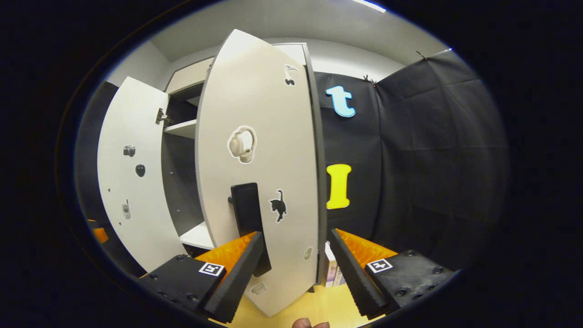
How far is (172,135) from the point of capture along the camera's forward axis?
0.398m

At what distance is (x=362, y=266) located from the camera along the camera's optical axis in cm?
6.8

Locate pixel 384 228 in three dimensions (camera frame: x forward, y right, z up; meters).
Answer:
(0.913, 0.738, -0.551)

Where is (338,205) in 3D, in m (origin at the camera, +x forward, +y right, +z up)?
(0.954, 0.320, -0.298)

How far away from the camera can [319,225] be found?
350mm

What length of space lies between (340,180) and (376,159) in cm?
36.9

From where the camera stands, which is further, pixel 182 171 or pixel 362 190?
pixel 362 190

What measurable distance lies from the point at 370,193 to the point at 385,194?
128 mm

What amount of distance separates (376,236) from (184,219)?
1343 millimetres

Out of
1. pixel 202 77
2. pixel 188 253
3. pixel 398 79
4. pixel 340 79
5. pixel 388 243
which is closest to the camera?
pixel 202 77

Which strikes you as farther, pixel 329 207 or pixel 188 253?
pixel 329 207

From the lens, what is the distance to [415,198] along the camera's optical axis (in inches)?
26.36

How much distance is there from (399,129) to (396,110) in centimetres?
16.8

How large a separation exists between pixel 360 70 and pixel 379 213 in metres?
1.474

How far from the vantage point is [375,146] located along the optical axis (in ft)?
3.239

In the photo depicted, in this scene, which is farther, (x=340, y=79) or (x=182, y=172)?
(x=340, y=79)

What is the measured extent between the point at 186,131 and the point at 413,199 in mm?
1258

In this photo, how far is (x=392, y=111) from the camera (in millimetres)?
846

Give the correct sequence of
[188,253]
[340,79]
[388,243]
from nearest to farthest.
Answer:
[188,253], [388,243], [340,79]

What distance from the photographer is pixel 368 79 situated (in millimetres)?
1004

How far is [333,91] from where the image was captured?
0.920m

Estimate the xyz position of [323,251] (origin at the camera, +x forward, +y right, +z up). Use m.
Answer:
(0.361, 0.093, -0.283)

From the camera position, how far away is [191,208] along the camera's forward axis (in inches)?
19.54
